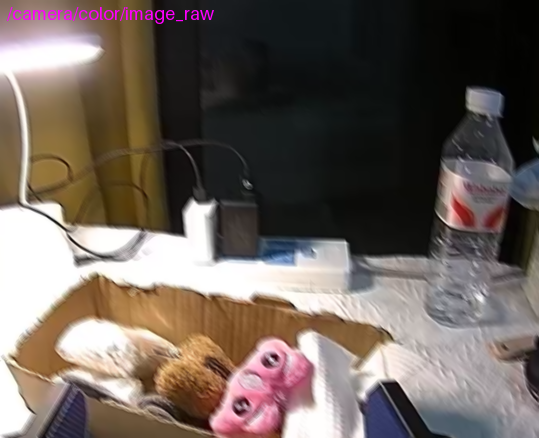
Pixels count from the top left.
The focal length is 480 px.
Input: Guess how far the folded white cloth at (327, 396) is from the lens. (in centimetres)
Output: 28.0 cm
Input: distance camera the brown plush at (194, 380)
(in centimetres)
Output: 30.6 cm
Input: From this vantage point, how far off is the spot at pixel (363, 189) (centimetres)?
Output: 95.7 cm
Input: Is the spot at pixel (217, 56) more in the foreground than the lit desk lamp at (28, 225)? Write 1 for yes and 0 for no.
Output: 0
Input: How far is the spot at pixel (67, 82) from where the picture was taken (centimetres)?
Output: 61.8 cm
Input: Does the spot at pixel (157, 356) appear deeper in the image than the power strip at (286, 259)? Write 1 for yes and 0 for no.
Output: 0
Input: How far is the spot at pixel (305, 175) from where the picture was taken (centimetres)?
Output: 94.8 cm
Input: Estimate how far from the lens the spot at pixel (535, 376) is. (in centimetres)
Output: 34.0 cm
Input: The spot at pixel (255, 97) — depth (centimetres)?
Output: 88.9 cm
